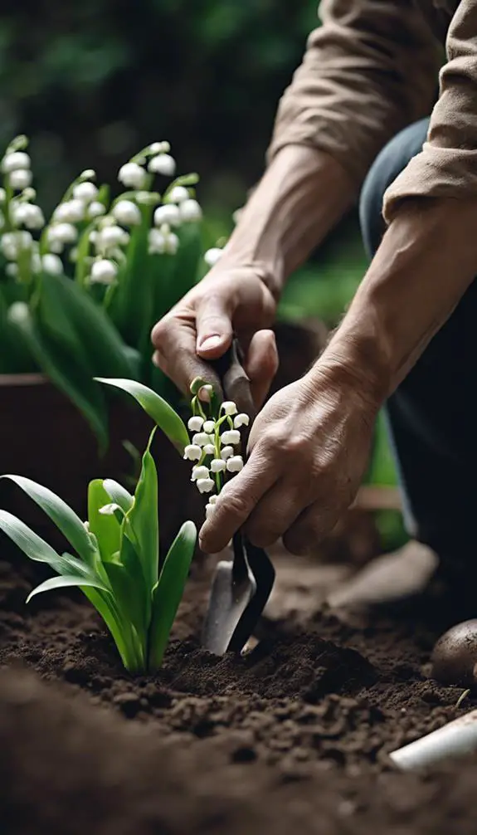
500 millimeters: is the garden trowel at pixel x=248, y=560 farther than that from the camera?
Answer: yep
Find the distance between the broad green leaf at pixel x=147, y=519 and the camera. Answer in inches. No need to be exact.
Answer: Depth: 45 inches.
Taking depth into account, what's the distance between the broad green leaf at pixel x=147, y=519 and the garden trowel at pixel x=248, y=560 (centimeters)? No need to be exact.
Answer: Around 9 centimeters, point to point.
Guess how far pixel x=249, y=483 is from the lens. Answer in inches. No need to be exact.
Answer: Its depth is about 42 inches.
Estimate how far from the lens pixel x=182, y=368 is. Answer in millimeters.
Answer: I'd estimate 1182 millimeters.
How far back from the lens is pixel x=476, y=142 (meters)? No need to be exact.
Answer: Roughly 1.11 meters from the viewpoint.
